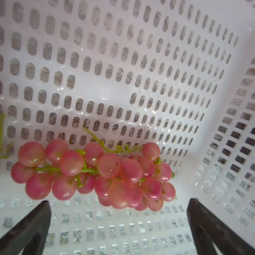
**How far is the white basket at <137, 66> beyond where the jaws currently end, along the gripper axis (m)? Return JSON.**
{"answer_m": 0.075}

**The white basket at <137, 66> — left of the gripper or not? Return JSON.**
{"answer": false}

